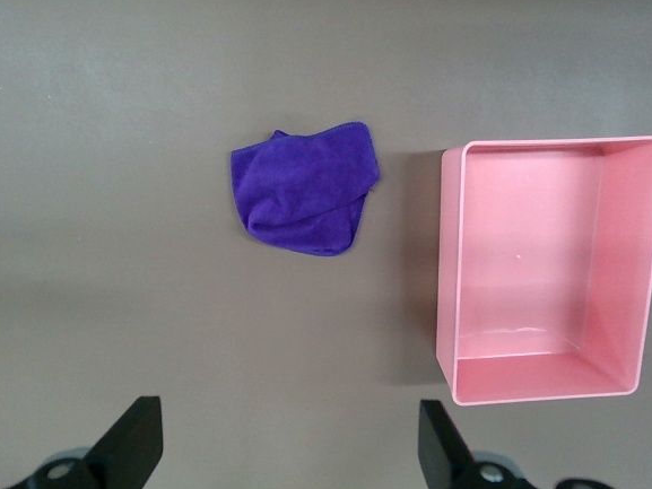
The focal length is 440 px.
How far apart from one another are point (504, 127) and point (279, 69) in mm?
297

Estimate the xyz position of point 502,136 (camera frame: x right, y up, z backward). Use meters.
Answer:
(0.230, 0.142, -0.571)

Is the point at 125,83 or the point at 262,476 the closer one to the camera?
the point at 125,83

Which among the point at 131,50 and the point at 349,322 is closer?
the point at 131,50

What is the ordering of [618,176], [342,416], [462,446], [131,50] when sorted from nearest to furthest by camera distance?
[462,446] < [131,50] < [618,176] < [342,416]

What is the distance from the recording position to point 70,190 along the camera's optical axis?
55.3cm

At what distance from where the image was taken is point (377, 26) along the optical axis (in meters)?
0.534

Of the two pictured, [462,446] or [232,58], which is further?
[232,58]

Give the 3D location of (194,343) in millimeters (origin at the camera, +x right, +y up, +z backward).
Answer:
(-183, -139, -607)

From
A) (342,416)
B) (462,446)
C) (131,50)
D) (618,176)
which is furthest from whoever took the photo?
(342,416)

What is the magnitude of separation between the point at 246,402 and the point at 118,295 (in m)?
0.236

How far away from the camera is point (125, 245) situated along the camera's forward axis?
57.3 centimetres

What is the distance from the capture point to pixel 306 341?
2.023ft

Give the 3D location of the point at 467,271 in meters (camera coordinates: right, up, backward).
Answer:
(0.195, -0.038, -0.604)

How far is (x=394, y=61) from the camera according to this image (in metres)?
0.544

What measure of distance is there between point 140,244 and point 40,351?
214 millimetres

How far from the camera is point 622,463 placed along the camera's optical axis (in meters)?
0.692

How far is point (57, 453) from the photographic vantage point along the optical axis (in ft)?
2.070

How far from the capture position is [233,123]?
0.549m

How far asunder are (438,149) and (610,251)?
0.883 feet

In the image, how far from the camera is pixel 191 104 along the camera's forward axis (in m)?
0.541

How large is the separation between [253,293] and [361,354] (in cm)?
17.6

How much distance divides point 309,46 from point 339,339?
388 mm
